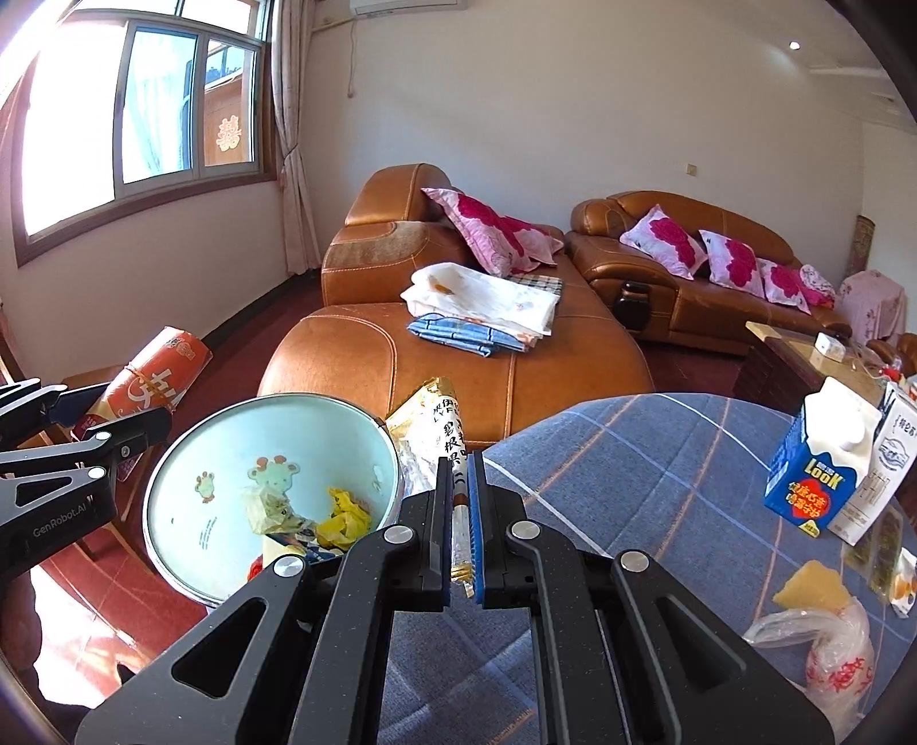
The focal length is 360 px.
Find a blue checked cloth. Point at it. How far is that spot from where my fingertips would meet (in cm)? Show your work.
Where the fingertips would meet: at (456, 473), depth ~ 12.9 cm
Blue checked cloth: at (453, 332), depth ~ 82.9 cm
Ahead = object depth - fingertip depth = 82.9 - 12.9 = 70.0 cm
Right of the fingertips ~ -0.1 cm
Down from the fingertips ~ -13.9 cm
Straight-line distance = sqrt(ahead**2 + right**2 + down**2) = sqrt(70.0**2 + (-0.1)**2 + (-13.9)**2) = 71.4 cm
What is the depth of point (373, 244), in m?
1.081
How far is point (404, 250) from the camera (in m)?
1.075
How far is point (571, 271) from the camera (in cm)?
157.7
